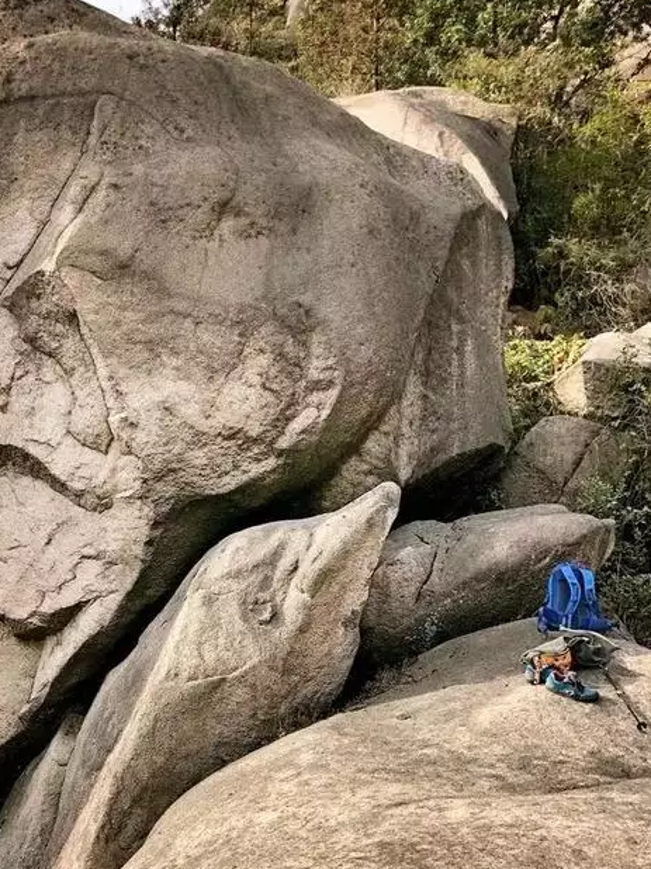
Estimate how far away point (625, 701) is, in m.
4.309
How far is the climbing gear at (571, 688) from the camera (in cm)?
438.7
